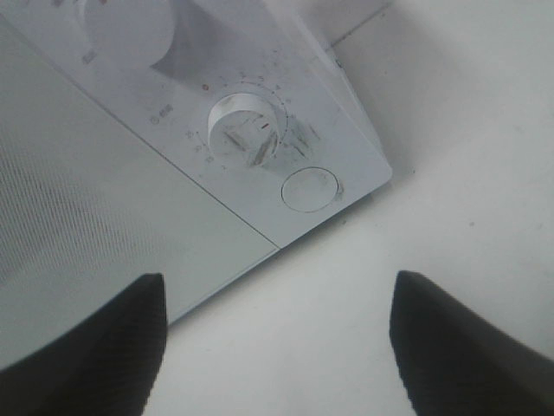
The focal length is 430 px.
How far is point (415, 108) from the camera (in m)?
0.321
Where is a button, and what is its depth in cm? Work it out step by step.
Pixel: (311, 188)
Edges: (285, 205), (333, 175)
Span in the image = sqrt((333 - 285)^2 + (205 - 175)^2) = 57 px
Real span ≈ 3.5 cm
Depth = focal length * real span / span in the image = 430 * 3.5 / 57 = 26.4 cm
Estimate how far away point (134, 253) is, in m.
0.286
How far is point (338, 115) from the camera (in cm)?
23.6
